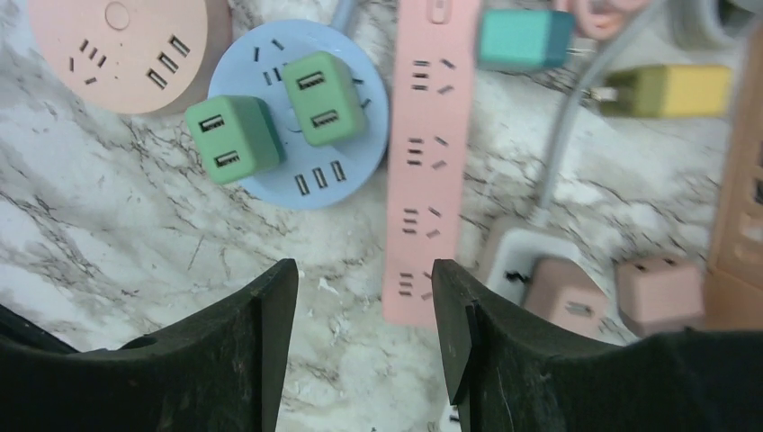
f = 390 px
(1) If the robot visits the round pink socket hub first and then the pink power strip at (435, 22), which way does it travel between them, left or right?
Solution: right
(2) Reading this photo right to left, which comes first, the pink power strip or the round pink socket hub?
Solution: the pink power strip
